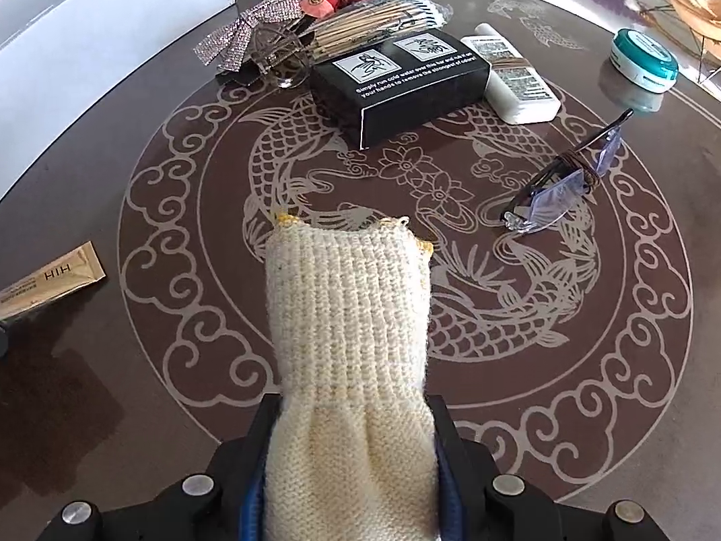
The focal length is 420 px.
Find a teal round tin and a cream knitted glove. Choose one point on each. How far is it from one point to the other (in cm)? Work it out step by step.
Teal round tin: at (645, 54), depth ≈ 25.8 cm
Cream knitted glove: at (349, 351), depth ≈ 10.2 cm
Gap in the image plane ≈ 36.3 cm
Depth gap = 25.8 - 10.2 = 15.6 cm
Straight-line distance = √(gap in the image plane² + depth gap²) = √(36.3² + 15.6²) = 39.5 cm
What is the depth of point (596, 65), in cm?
29.5
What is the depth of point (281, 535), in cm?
7.7
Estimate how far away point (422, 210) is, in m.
0.222
